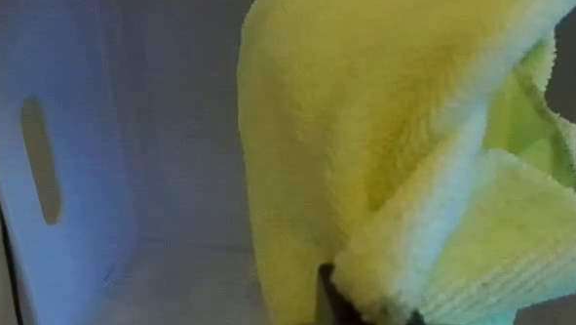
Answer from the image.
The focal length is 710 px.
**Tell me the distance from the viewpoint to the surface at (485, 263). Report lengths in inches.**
About 6.3 in

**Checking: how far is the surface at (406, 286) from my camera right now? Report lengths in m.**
About 0.145 m

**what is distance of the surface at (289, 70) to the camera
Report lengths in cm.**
About 17.4 cm

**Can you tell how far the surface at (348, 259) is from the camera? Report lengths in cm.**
About 15.0 cm

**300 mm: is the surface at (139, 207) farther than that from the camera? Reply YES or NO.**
YES

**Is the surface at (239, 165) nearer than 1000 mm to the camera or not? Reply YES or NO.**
YES

